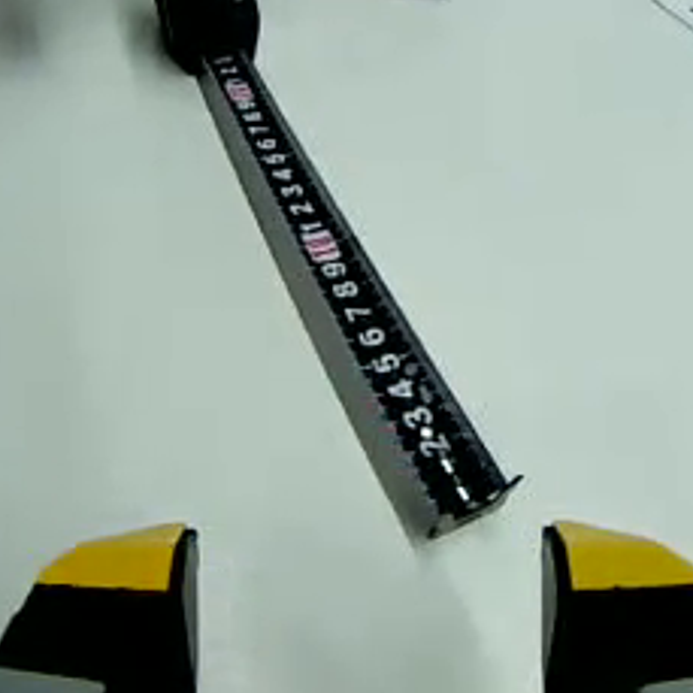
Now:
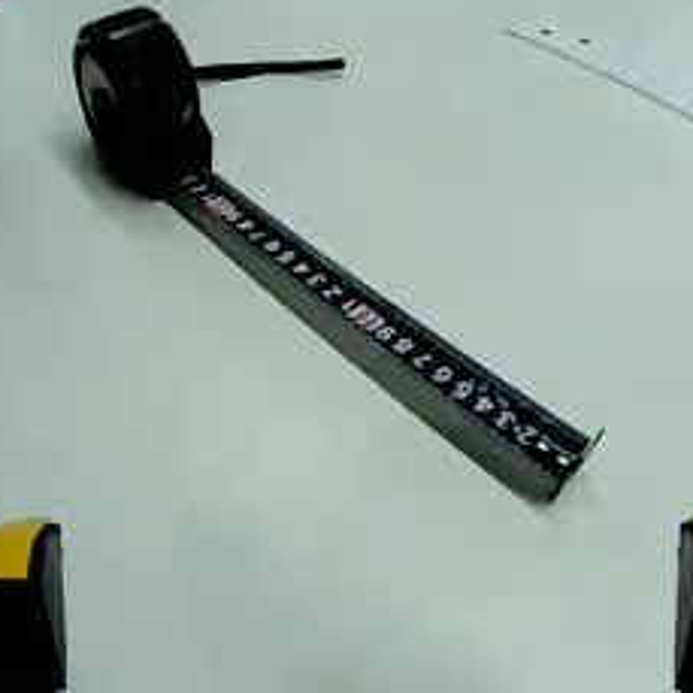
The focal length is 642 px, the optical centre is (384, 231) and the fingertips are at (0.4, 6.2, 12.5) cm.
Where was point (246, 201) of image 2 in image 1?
[265, 92]
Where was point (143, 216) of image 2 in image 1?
[168, 86]
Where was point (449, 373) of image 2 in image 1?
[381, 338]
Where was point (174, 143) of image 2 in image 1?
[224, 20]
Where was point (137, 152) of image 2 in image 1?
[176, 19]
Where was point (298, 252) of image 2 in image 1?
[289, 157]
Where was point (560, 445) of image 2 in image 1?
[467, 474]
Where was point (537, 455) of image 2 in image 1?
[432, 476]
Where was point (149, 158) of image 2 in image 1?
[189, 28]
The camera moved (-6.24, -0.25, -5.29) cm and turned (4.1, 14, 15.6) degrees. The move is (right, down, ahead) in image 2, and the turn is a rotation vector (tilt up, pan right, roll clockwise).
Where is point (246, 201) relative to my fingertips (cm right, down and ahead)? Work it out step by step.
Match in image 1: (265, 92)
Lens distortion: small
With the camera's turn undone = (265, 92) rotated by (-4.1, -14, -15.6) degrees = (65, 191)
Shift in x = 65 - 246 = -181 px
Pixels from centre = 65 - 384 = -319 px
Depth = (focal length * move right - pixels from centre * move ahead) / shift = (642 * (-6.24) - (-319) * (-5.29)) / (-181) = (-4006.08 - 1687.51) / (-181) = -5693.59 / (-181) = 31.5 cm
Right of the camera = (x - centre x) * depth / focal length = (246 - 384) * 31.5 / 642 = -6.8 cm
Down from the camera = (y - centre y) * depth / focal length = (201 - 231) * 31.5 / 642 = -1.5 cm
From the fingertips = (right, down, depth) - fingertips = (-6.8, -1.5, 31.5) - (0.4, 6.2, 12.5) = (-7.2, -7.7, 19.0) cm
Would the fingertips close on that exact spot? no
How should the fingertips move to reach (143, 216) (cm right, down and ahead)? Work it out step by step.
Match in image 1: (168, 86)
Lens distortion: significant, but it mostly cancels in the depth
With the camera's turn undone = (168, 86) rotated by (-4.1, -14, -15.6) degrees = (-51, 211)
Shift in x = -51 - 143 = -194 px
Pixels from centre = -51 - 384 = -435 px
Depth = (focal length * move right - pixels from centre * move ahead) / shift = (642 * (-6.24) - (-435) * (-5.29)) / (-194) = (-4006.08 - 2301.15) / (-194) = -6307.23 / (-194) = 32.5 cm
Right of the camera ≈ -12.8 cm
Down from the camera ≈ -0.8 cm
From the fingertips = (right, down, depth) - fingertips = (-12.8, -0.8, 32.5) - (0.4, 6.2, 12.5) = (-13.2, -7.0, 20.0) cm
Would the fingertips close on that exact spot? no
